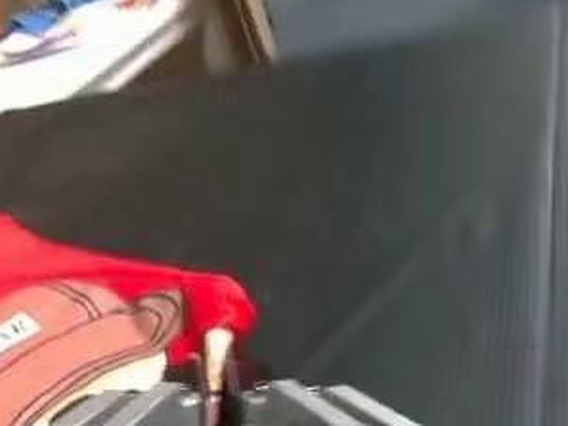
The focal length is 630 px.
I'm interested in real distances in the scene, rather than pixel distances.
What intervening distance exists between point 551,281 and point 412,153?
0.403 ft

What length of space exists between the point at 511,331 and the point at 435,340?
25 mm

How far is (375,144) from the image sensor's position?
0.375 m

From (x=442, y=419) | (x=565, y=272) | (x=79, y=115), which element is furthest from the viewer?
(x=79, y=115)

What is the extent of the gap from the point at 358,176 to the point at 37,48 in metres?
0.738

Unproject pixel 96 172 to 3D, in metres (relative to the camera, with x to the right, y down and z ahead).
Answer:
(-0.143, -0.031, 0.466)

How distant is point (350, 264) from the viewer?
0.947 feet

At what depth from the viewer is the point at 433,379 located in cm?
22.4

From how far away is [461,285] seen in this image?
0.259 metres

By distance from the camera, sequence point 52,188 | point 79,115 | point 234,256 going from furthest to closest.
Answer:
point 79,115 → point 52,188 → point 234,256

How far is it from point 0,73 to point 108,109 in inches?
18.95

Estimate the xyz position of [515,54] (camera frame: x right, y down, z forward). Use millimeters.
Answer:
(140, -98, 416)

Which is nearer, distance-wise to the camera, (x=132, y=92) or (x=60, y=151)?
(x=60, y=151)

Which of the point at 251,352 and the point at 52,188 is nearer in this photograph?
the point at 251,352

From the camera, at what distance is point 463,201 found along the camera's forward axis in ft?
1.001

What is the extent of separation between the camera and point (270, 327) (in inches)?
10.56

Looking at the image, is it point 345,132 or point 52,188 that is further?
point 52,188

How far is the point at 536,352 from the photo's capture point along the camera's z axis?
222 mm

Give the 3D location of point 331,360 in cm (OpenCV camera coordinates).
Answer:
(1.7, 5.6, 24.3)

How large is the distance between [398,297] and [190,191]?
17.3 cm

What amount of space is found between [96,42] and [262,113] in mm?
533

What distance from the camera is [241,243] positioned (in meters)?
0.328

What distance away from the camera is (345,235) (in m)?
0.308
